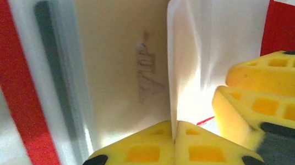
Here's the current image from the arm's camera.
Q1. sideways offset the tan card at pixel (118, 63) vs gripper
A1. 2.6 centimeters to the left.

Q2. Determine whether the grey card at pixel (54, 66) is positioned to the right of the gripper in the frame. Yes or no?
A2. No.

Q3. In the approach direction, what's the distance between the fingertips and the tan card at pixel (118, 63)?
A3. The tan card at pixel (118, 63): 1.9 centimeters.

